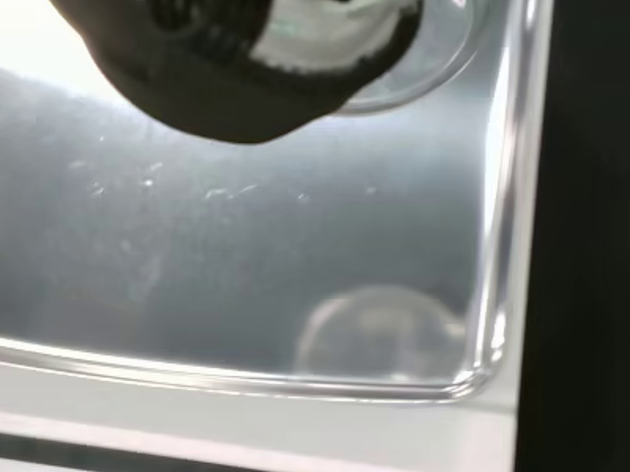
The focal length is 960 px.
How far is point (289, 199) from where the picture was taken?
0.252 metres

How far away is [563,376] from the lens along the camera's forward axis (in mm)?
290

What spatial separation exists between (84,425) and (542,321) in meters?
0.142

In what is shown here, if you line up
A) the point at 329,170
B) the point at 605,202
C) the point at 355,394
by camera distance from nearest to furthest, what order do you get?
1. the point at 355,394
2. the point at 329,170
3. the point at 605,202

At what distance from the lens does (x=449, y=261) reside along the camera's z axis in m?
0.235

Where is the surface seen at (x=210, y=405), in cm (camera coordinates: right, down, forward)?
(-2.6, 4.2, 23.5)

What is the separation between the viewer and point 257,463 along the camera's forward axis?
0.230 m

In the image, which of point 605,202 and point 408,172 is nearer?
point 408,172

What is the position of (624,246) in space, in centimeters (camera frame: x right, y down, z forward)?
(9.8, 0.3, 30.5)

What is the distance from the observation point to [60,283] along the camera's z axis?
24.6cm

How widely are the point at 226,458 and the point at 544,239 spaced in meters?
0.133

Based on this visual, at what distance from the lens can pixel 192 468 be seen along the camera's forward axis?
0.232 meters

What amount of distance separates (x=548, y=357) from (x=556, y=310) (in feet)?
0.052

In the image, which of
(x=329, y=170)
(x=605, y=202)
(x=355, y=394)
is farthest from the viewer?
(x=605, y=202)

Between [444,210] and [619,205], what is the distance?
3.74 inches

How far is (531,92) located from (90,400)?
138 millimetres

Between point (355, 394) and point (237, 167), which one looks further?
point (237, 167)

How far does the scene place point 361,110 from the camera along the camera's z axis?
0.853 ft

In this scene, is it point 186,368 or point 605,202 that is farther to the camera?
point 605,202

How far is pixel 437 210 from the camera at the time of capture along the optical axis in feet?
0.795

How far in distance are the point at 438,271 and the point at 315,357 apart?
0.121ft

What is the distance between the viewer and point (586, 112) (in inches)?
12.76

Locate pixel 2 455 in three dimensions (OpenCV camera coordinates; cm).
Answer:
(-7.7, 5.4, 24.0)
